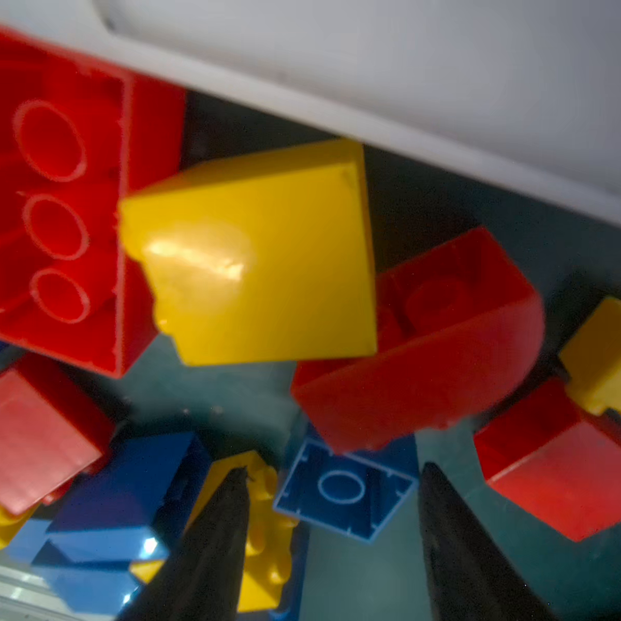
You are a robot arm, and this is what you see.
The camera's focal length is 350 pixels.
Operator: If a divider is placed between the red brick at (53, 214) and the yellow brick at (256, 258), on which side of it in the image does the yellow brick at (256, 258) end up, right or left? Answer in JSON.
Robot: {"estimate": "right"}
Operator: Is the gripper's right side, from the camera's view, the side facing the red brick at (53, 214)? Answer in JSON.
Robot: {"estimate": "no"}
